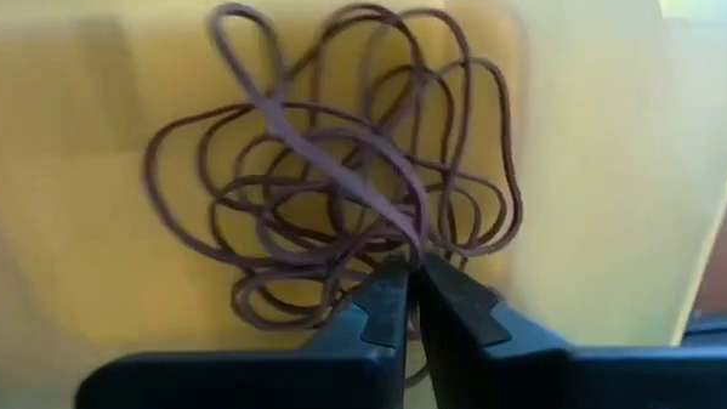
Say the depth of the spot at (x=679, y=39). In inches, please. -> 5 inches
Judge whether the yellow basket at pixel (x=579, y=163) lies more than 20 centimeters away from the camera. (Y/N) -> N
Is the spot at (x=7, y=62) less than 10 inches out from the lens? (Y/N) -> Y
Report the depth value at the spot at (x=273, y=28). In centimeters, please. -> 11 centimeters
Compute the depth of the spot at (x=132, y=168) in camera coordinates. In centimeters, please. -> 12 centimeters
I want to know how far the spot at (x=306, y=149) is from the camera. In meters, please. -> 0.12 meters
